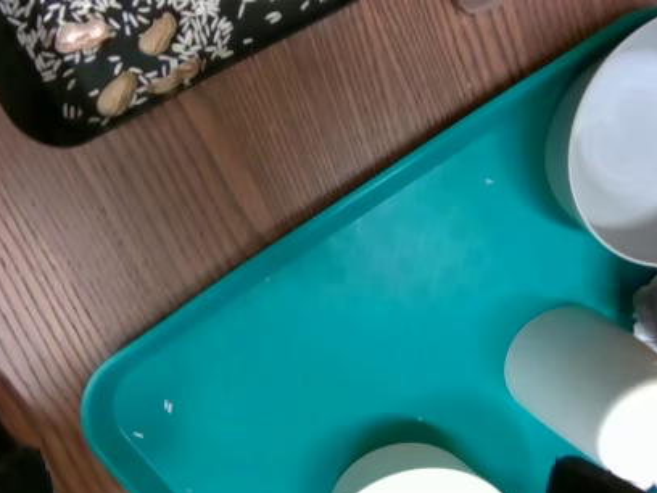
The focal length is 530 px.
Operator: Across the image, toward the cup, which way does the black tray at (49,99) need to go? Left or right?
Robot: right
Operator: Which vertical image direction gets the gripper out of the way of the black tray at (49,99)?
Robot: down
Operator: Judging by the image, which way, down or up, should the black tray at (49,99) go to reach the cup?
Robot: down
